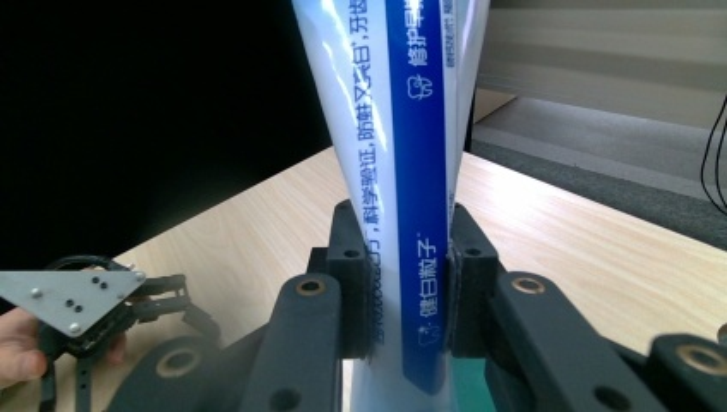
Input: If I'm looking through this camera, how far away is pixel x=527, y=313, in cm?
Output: approximately 6.4 centimetres
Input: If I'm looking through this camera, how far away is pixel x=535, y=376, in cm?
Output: approximately 5.4 centimetres
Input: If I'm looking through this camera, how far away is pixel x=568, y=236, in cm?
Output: approximately 37.4 centimetres
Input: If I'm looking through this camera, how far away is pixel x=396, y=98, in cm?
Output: approximately 7.5 centimetres
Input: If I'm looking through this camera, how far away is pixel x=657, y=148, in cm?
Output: approximately 147.2 centimetres
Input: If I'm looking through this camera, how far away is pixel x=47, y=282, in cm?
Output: approximately 26.1 centimetres
